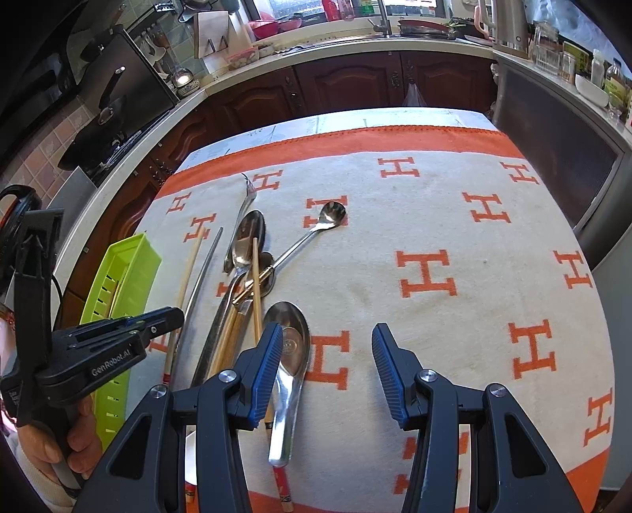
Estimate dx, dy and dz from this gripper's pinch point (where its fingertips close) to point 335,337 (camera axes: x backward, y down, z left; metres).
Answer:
(-0.051, 0.014, -0.005)

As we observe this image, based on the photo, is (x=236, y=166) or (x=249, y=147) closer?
(x=236, y=166)

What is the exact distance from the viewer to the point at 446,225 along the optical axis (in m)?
0.21

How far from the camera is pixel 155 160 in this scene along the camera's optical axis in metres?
0.51

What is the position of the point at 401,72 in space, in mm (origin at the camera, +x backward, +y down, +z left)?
(-597, -690, -255)

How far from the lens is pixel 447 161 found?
26.0 centimetres

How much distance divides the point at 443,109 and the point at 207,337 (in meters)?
0.53

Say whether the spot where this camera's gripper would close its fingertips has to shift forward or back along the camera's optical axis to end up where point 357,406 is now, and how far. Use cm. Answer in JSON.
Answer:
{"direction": "forward", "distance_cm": 2.1}

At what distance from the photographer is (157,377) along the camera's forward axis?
191mm

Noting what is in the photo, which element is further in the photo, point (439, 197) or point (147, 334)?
point (439, 197)

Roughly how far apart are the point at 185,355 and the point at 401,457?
210mm

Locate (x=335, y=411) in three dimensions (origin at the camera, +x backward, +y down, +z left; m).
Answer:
(-0.151, 0.099, -0.006)

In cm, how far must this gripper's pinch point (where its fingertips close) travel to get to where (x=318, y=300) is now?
7.2

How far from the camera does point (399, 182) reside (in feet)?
0.83

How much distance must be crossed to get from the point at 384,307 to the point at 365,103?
844 mm

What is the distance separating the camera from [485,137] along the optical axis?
0.915 feet

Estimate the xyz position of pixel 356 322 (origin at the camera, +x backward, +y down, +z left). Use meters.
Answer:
(-0.184, 0.040, -0.023)

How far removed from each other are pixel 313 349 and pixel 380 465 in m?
0.10

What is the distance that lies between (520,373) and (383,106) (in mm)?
913

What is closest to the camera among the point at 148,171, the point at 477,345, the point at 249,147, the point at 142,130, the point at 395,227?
the point at 477,345

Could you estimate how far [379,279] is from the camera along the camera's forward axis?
0.20m

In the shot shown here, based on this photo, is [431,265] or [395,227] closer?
[431,265]

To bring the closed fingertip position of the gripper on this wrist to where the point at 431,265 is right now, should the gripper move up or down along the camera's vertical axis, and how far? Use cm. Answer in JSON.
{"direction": "up", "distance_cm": 4.1}

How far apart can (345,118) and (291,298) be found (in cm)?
36.1

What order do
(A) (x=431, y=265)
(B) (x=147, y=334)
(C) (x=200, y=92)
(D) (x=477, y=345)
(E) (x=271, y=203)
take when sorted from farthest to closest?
(C) (x=200, y=92)
(E) (x=271, y=203)
(A) (x=431, y=265)
(D) (x=477, y=345)
(B) (x=147, y=334)

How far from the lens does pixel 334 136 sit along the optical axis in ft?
1.12

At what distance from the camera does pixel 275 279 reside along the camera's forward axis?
8.71 inches
